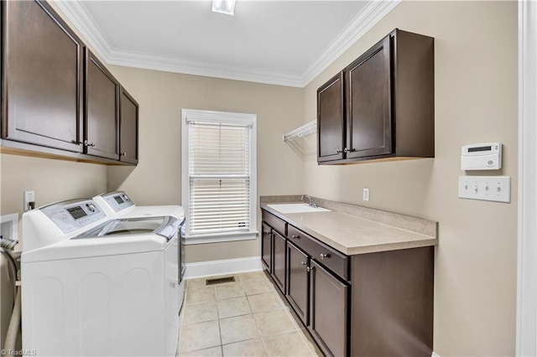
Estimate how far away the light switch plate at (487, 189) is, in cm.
123.7
